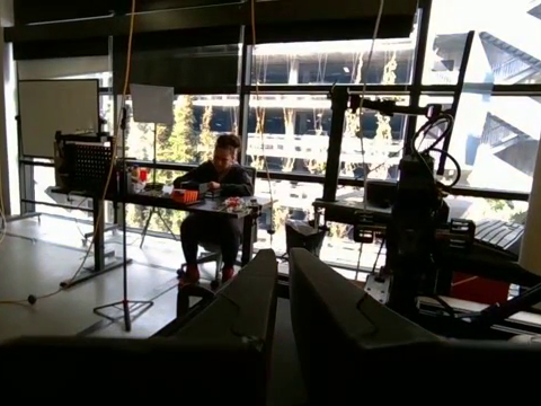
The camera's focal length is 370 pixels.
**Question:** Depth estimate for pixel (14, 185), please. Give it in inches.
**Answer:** 160 in.

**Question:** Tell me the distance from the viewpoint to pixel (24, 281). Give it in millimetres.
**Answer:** 2660 mm.

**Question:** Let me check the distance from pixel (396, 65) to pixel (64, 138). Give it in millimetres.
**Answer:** 2668 mm.

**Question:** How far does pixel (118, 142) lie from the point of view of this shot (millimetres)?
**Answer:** 2237 mm.

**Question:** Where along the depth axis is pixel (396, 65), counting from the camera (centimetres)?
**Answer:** 316 cm.

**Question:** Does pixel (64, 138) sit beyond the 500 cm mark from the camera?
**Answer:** No.

